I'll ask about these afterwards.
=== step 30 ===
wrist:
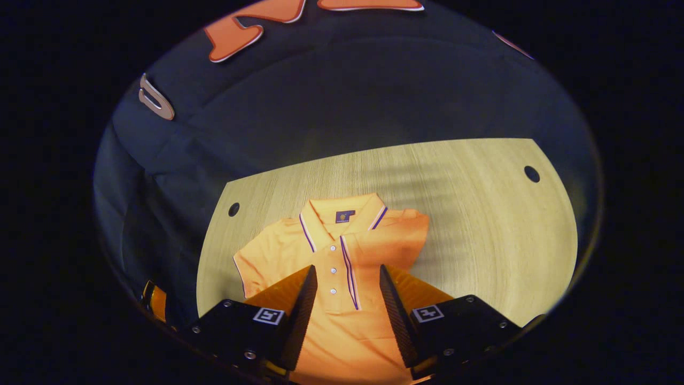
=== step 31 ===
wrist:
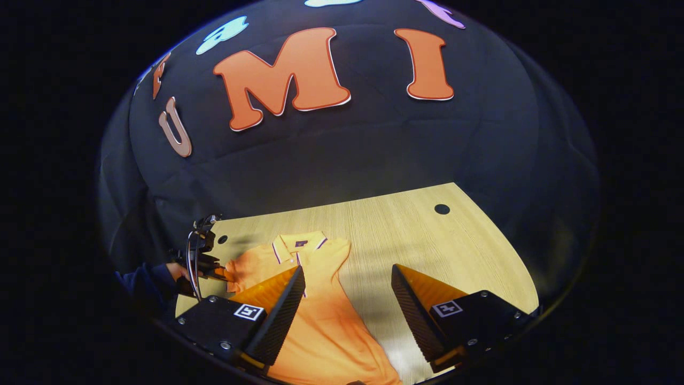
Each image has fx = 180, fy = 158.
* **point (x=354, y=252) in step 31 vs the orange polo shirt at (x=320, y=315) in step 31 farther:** Point (x=354, y=252) in step 31
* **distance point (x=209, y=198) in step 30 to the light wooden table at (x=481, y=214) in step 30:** 81.7 centimetres
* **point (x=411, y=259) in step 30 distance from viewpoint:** 22.3 centimetres
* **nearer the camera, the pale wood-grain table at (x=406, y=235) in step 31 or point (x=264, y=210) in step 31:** The pale wood-grain table at (x=406, y=235) in step 31
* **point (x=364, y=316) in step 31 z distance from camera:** 25.3 centimetres
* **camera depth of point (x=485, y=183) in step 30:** 25.2 centimetres
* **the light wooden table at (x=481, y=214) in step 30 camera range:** 22.3 centimetres
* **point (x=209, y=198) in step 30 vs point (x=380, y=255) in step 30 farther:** Point (x=209, y=198) in step 30
